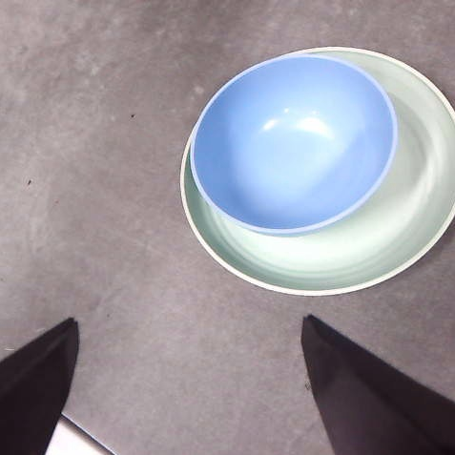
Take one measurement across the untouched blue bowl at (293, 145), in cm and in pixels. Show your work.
Actual size ≈ 13.2 cm
Edges: (240, 223), (347, 63)
Size in pixels = √((347 - 240)² + (223 - 63)²) = 192 px
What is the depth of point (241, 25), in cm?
41.5
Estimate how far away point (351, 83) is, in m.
0.303
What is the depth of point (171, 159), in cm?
38.5
